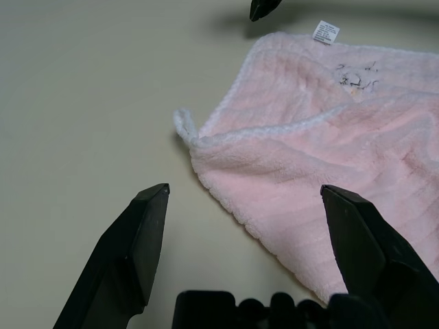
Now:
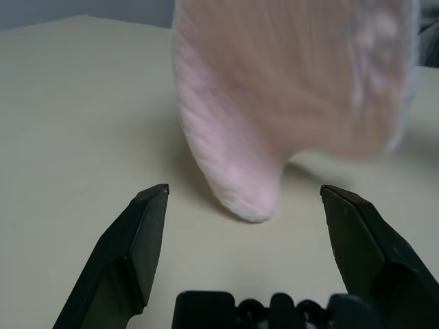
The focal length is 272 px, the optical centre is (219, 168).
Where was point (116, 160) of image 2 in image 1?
[79, 82]
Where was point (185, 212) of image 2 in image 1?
[157, 115]
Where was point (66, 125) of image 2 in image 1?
[18, 58]
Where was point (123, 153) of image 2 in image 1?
[85, 75]
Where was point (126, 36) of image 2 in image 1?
out of view
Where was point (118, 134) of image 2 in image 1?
[76, 58]
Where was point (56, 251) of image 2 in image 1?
[42, 168]
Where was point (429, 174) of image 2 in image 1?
[392, 43]
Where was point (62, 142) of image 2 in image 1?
[19, 75]
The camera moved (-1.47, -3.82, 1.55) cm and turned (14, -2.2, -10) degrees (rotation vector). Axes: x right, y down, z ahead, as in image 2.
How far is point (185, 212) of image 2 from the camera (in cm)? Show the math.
Same point in image 1: (157, 115)
Lens distortion: small
Without the rotation = (157, 115) rotated by (-14, 2.2, 10) degrees = (173, 173)
Disparity in y = 173 - 212 = -39 px
Pixels from centre = 173 - 168 = 5 px
Depth = (focal length × move down - pixels from centre × move ahead) / disparity = (272 × (-3.82) - 5 × 1.55) / (-39) = (-1039.04 - 7.75) / (-39) = -1046.79 / (-39) = 26.8 cm
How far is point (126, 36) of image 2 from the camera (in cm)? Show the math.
Same point in image 1: out of view, so can't triangulate
Depth ≈ 80.4 cm
